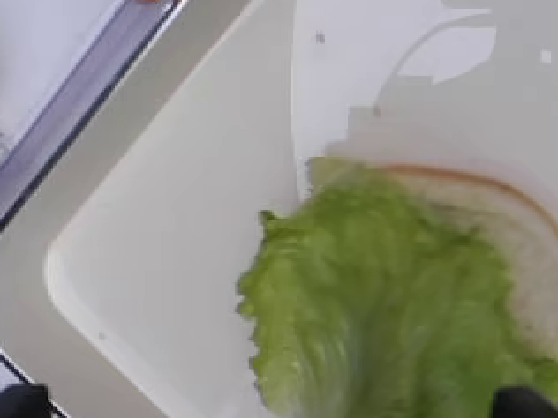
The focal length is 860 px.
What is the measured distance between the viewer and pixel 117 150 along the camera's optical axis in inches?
10.27

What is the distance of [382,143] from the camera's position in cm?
24.2

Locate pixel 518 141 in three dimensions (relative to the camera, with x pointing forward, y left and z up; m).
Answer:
(0.233, -0.064, 0.018)

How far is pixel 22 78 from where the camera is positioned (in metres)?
0.268

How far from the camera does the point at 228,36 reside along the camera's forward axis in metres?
0.247

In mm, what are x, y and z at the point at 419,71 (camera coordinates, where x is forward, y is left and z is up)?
(235, -38, 38)

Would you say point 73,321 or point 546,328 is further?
point 73,321

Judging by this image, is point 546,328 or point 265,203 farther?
point 265,203

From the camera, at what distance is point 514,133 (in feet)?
0.763

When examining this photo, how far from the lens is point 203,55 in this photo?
0.819ft

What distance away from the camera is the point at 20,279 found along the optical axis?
27.5 cm

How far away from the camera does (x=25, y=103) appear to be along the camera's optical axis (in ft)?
0.884

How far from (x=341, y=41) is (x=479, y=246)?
0.068 m

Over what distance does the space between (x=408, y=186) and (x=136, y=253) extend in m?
0.092

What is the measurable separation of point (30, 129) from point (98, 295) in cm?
5.8

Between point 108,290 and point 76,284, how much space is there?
11mm

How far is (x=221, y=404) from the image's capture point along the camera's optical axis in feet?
0.910

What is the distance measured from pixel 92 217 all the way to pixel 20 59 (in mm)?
54

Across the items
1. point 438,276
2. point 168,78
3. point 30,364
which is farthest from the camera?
point 30,364

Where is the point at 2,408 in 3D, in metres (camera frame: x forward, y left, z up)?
(0.108, 0.035, -0.025)

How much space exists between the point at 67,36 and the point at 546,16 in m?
0.137

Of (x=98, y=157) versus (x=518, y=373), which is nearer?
(x=518, y=373)

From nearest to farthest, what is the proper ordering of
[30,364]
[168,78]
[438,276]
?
[438,276] → [168,78] → [30,364]
